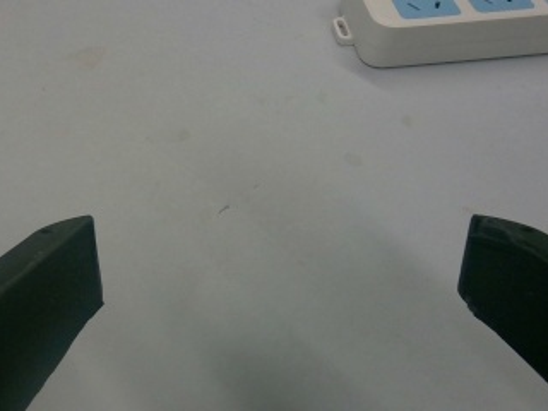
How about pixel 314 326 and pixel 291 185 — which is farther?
pixel 291 185

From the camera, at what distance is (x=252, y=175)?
0.604 feet

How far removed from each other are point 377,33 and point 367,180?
8.6 centimetres

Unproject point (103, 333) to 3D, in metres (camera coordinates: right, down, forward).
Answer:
(-0.067, 0.050, 0.142)

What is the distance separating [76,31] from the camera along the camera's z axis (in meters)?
0.231

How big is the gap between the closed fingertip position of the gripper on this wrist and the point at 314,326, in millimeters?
58

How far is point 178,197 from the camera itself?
0.574 ft

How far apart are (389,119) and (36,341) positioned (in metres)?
0.193

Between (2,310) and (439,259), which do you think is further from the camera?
(439,259)

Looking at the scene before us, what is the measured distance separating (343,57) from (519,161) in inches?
4.43

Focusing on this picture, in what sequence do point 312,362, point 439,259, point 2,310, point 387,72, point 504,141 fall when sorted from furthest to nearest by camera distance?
1. point 387,72
2. point 504,141
3. point 439,259
4. point 312,362
5. point 2,310

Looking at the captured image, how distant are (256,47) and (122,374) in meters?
0.195

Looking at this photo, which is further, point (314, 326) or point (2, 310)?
point (314, 326)

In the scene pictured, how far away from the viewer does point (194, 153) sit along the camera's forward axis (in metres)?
0.189

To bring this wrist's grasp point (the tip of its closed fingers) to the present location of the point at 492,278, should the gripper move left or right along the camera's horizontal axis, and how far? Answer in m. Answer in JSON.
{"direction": "right", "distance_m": 0.048}

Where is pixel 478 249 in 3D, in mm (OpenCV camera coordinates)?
(46, 10, 88)

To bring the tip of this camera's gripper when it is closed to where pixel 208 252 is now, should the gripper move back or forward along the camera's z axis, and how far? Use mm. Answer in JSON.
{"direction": "forward", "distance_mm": 49}

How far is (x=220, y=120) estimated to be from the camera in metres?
0.201

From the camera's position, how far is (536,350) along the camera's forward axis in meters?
0.078

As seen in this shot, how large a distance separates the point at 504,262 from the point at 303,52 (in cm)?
18.7

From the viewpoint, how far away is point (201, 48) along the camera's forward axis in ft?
0.753

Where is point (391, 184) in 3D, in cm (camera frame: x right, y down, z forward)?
(5.7, -1.1, 18.7)

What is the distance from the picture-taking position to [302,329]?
14.9 cm

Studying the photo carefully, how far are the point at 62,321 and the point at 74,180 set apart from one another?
0.122m

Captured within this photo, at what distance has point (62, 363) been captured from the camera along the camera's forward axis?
13.5 centimetres

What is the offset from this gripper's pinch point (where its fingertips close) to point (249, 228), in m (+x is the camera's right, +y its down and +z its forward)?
(-0.012, 0.004, 0.057)

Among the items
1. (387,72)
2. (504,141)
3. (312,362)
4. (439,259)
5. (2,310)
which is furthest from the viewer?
(387,72)
